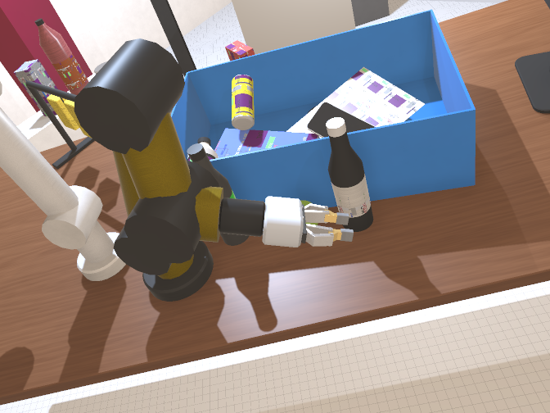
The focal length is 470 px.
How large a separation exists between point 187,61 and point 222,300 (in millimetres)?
2160

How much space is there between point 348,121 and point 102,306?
64.1cm

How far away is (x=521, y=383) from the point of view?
56.43 inches

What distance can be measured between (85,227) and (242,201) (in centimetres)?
38.9

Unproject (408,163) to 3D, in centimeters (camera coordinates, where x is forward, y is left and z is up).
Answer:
(88.2, -24.3, 7.8)

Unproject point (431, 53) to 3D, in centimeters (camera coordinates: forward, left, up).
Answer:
(114.9, -36.9, 36.1)

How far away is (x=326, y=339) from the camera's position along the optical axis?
1694 millimetres

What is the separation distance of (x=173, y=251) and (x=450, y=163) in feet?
1.714

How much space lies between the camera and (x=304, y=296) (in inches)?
32.81

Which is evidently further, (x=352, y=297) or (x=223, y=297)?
(x=223, y=297)

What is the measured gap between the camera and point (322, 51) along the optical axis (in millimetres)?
1156

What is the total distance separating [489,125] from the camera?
1015 millimetres

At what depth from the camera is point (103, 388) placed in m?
1.794

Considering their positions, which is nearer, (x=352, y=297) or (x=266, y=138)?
(x=352, y=297)

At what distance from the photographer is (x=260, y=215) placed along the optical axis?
2.261ft

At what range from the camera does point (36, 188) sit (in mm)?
849

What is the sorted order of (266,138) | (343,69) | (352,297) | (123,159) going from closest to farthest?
(123,159), (352,297), (266,138), (343,69)
